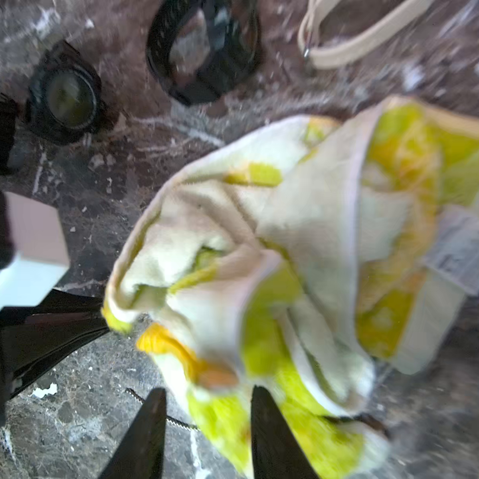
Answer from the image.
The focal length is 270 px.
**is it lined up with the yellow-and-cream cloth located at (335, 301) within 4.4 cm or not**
No.

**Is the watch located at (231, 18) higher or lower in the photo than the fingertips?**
Higher.

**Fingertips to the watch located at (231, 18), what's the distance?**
approx 6.8 in

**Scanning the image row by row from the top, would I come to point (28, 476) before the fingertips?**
No.

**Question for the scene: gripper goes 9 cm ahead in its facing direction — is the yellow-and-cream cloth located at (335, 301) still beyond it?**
No.

